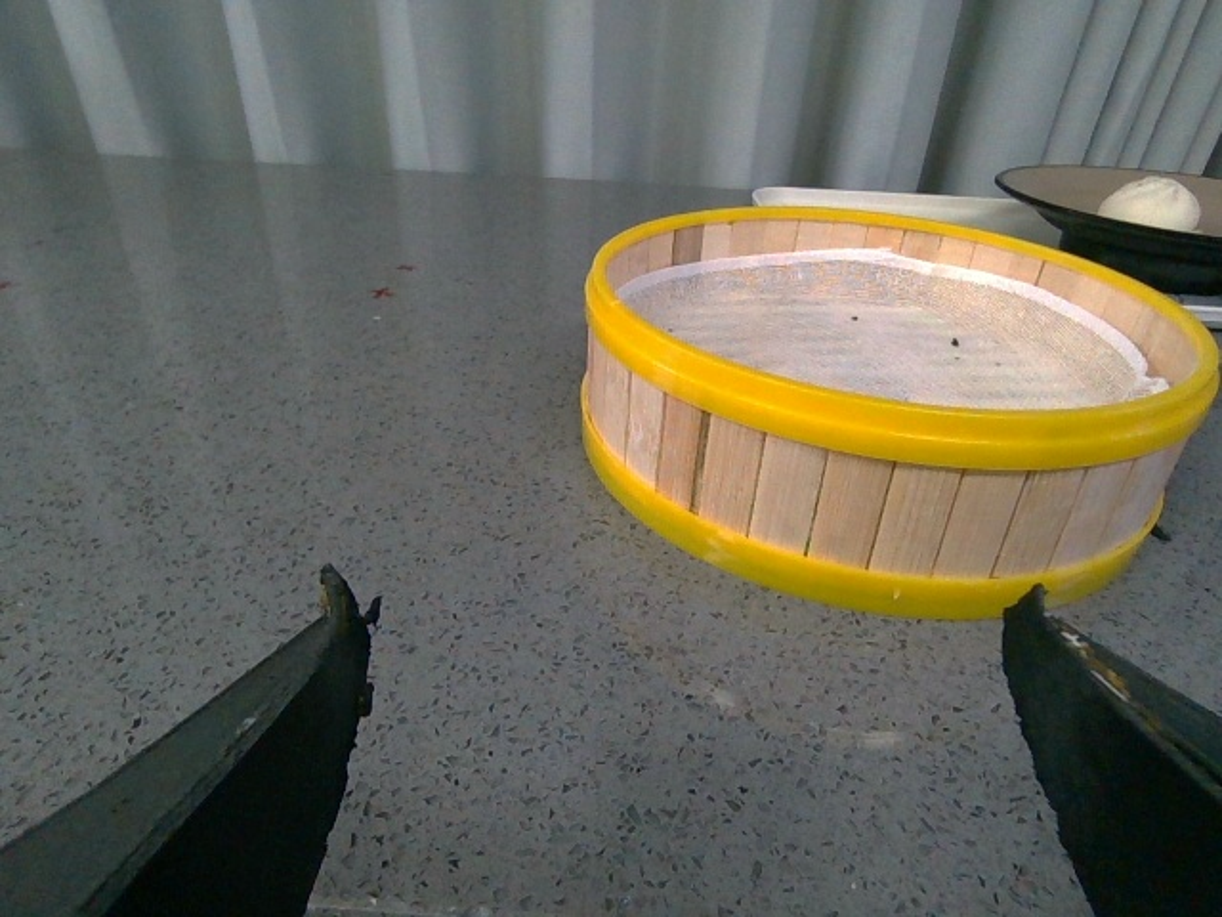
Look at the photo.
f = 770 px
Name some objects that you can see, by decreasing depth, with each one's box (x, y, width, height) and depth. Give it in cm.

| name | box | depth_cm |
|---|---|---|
| white bun | [1098, 176, 103, 55] | 43.7 |
| yellow bamboo steamer basket | [582, 208, 636, 411] | 21.0 |

